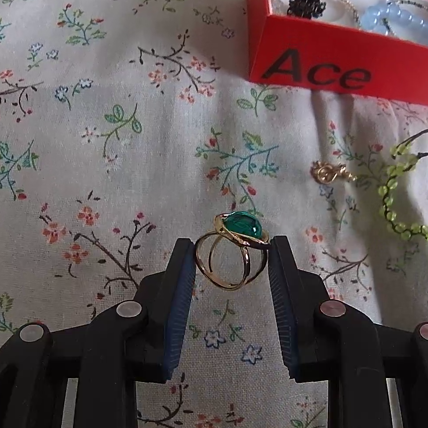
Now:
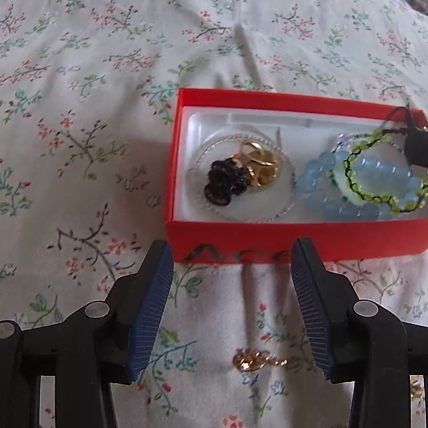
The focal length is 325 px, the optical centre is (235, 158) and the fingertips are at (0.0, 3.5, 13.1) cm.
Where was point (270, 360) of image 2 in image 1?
[343, 174]
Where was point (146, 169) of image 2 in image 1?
[219, 10]
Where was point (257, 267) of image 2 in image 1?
[325, 93]
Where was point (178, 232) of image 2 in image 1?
[274, 30]
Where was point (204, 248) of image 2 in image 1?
[288, 57]
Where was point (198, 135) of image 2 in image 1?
out of view
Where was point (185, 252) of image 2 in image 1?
[272, 59]
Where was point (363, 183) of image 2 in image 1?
[412, 32]
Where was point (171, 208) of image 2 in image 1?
[267, 10]
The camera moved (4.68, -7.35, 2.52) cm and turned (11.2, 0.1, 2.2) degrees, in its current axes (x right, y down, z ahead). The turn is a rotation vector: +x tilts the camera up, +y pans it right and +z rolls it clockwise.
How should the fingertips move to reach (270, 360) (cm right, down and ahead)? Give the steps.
In image 1: (343, 174)
Lens distortion: too large to triangulate
Depth ≈ 16.3 cm
Right of the camera ≈ 2.0 cm
Down from the camera ≈ 11.8 cm
From the fingertips = (right, down, depth) - fingertips = (2.0, 11.8, 16.3) - (0.0, 3.5, 13.1) = (2.0, 8.3, 3.2) cm
Between the fingers? no
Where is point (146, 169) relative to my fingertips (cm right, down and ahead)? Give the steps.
In image 1: (219, 10)
Lens distortion: too large to triangulate
Depth ≈ 22.2 cm
Right of the camera ≈ -6.3 cm
Down from the camera ≈ 0.8 cm
From the fingertips = (right, down, depth) - fingertips = (-6.3, 0.8, 22.2) - (0.0, 3.5, 13.1) = (-6.3, -2.7, 9.1) cm
Between the fingers? no
